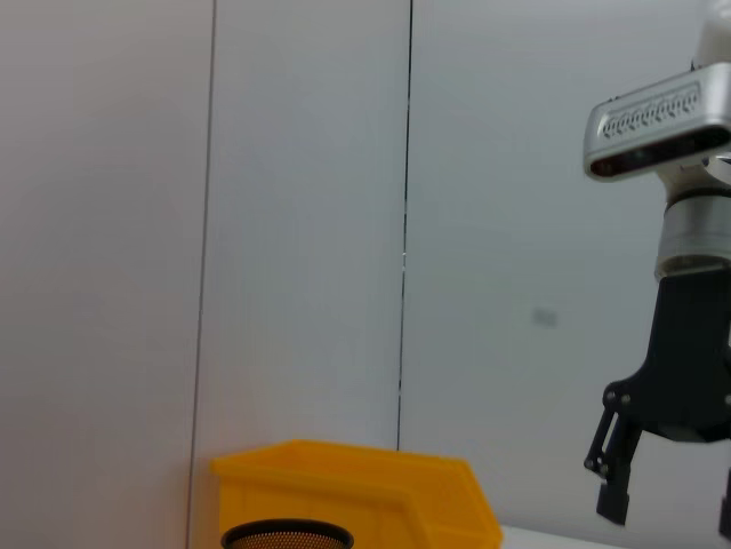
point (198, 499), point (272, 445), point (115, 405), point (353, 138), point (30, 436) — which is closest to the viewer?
point (30, 436)

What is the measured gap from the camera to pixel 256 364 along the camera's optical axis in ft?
2.32

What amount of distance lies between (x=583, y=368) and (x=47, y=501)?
625 mm

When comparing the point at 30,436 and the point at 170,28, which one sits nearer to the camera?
the point at 30,436

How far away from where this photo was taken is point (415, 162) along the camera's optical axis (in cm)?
100.0

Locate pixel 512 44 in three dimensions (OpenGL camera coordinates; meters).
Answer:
(0.210, 0.318, -0.955)

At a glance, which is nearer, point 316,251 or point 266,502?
point 266,502

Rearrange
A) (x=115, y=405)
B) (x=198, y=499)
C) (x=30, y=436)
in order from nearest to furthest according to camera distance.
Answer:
1. (x=30, y=436)
2. (x=115, y=405)
3. (x=198, y=499)

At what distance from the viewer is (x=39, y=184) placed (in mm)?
498

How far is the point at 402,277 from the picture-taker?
39.08 inches

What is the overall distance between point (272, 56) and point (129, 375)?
368 mm

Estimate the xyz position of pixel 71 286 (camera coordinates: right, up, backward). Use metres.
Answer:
(-0.213, -0.007, -0.521)

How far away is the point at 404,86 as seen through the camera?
1.01m

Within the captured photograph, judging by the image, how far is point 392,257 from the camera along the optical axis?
971mm

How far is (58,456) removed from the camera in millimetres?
511

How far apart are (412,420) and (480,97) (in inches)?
18.00

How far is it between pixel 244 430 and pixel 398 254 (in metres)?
0.39

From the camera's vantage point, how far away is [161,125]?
599 millimetres

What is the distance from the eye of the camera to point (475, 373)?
3.057 feet

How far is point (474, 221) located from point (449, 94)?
188 mm

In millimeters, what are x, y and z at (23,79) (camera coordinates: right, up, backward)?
(-232, 137, -488)

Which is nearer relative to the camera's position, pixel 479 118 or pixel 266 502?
pixel 266 502

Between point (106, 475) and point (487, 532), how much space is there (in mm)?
323
